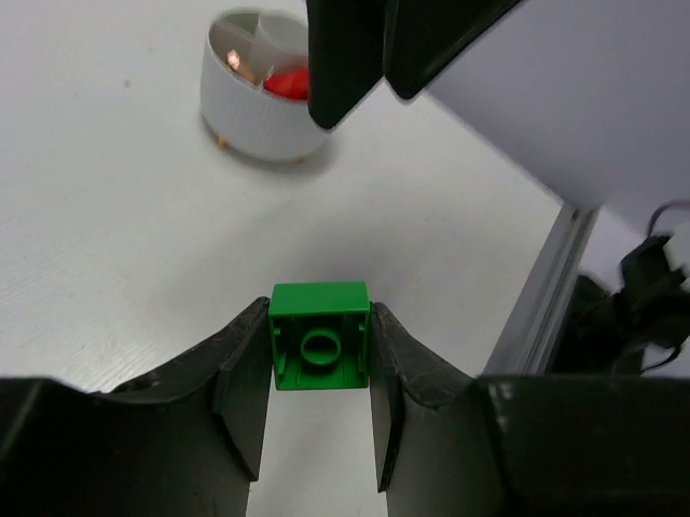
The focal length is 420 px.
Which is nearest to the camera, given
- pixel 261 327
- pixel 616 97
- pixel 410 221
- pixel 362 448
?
pixel 261 327

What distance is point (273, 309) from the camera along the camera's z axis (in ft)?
0.434

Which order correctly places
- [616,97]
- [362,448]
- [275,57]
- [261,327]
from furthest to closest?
[616,97] > [275,57] > [362,448] > [261,327]

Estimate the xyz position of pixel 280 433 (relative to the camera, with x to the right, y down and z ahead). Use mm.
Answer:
(-42, 129, 319)

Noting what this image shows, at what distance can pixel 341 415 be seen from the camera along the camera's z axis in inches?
13.51

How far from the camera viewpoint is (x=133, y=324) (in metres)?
0.321

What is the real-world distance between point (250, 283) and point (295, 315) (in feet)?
0.836

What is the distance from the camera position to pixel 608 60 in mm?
570

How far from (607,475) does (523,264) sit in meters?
0.549

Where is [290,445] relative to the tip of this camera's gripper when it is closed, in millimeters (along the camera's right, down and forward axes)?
(-29, 121, 167)

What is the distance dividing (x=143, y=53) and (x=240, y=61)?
6.65 inches

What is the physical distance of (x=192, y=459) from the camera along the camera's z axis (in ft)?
0.208

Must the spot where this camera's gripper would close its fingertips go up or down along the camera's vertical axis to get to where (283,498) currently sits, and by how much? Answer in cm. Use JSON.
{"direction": "down", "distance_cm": 14.9}

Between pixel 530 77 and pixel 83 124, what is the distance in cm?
59.9

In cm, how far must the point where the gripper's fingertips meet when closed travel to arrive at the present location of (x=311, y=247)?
27.7

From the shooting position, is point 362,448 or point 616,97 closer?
point 362,448

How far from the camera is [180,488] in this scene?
2.55 inches

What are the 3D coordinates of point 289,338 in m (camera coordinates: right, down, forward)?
(-0.016, 0.025, 0.140)

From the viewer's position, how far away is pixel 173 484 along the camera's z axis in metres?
0.062

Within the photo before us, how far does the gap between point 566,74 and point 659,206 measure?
245 millimetres

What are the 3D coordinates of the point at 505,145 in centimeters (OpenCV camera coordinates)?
(28.1, -19.6, 70.5)

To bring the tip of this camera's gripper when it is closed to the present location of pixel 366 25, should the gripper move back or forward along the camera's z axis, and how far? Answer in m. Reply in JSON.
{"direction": "forward", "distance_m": 0.038}

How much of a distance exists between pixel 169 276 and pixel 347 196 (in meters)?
0.217

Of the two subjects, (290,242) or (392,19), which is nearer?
(392,19)

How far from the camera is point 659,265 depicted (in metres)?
0.391

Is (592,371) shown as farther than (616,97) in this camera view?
No

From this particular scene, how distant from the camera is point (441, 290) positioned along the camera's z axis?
45.9cm
